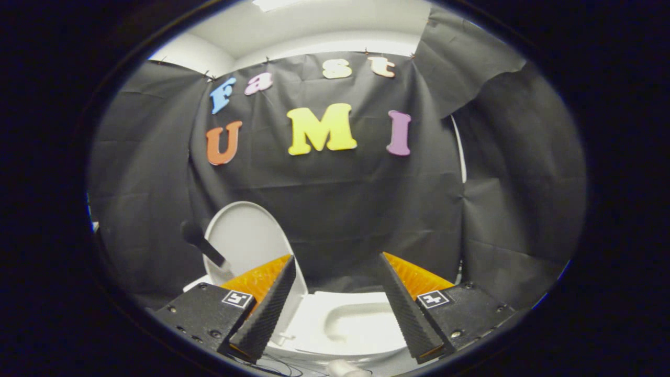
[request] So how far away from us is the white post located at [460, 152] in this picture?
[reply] 75.0 centimeters.
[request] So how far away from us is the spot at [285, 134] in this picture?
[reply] 91.8 centimeters.
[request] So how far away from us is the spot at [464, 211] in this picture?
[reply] 80.4 centimeters.
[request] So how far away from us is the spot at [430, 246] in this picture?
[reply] 92.7 centimeters.
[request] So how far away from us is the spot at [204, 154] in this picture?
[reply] 92.0 centimeters.
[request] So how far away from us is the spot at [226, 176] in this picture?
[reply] 95.5 centimeters.
